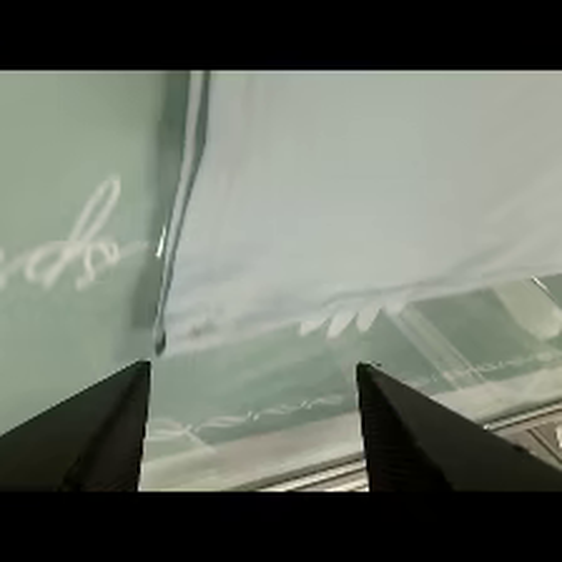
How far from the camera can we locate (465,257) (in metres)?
0.32

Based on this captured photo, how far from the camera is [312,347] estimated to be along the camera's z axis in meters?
0.31

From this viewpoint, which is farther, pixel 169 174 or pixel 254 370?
pixel 254 370

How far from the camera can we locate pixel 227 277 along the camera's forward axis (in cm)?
24.7

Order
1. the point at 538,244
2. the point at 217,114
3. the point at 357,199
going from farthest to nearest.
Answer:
the point at 538,244, the point at 357,199, the point at 217,114

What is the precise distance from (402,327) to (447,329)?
43mm

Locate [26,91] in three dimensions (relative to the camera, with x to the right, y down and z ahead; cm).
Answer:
(-6.5, -5.5, 16.6)

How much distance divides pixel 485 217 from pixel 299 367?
0.401 ft

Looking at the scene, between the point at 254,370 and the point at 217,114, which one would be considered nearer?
the point at 217,114

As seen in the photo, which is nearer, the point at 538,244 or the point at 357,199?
the point at 357,199

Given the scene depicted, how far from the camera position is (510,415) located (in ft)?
1.67

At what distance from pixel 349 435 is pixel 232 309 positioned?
0.558ft

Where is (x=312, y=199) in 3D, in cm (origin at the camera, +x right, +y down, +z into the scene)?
(2.0, -3.7, 24.2)

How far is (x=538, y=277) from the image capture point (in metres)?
0.38

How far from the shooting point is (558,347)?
0.46 meters

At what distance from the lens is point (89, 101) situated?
0.18 m

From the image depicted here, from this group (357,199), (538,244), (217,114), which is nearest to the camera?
(217,114)

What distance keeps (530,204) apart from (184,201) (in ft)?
0.66

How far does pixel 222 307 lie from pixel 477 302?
7.04 inches

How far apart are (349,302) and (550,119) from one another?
0.417 ft

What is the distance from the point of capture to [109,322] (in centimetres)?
23.2

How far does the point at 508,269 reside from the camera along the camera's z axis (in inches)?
13.89

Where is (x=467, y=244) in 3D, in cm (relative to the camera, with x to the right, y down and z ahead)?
(10.8, -2.4, 31.5)
